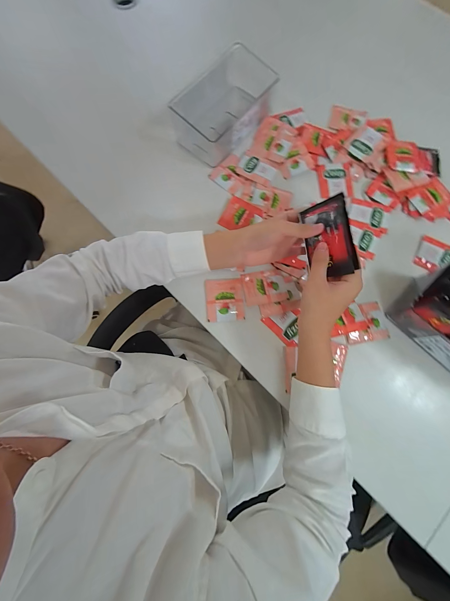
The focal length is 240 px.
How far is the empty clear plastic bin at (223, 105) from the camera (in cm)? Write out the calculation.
Opposite edges: (259, 57), (183, 148)
True span ≈ 23.2 cm
Span in the image = sqrt((259 - 183)^2 + (148 - 57)^2) = 119 px
Depth = focal length * true span / span in the image = 240 * 23.2 / 119 = 46.8 cm
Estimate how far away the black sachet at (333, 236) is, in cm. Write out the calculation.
Opposite edges: (319, 202), (338, 280)
True span ≈ 11.0 cm
Span in the image = sqrt((338 - 319)^2 + (280 - 202)^2) = 80 px
Depth = focal length * true span / span in the image = 240 * 11.0 / 80 = 33.0 cm
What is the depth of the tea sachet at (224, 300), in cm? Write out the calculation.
Opposite edges: (224, 279), (224, 321)
True span ≈ 7.4 cm
Span in the image = 321 - 279 = 42 px
Depth = focal length * true span / span in the image = 240 * 7.4 / 42 = 42.3 cm
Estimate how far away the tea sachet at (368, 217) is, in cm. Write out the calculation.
Opposite edges: (348, 206), (387, 221)
True span ≈ 8.0 cm
Span in the image = sqrt((387 - 348)^2 + (221 - 206)^2) = 42 px
Depth = focal length * true span / span in the image = 240 * 8.0 / 42 = 45.7 cm
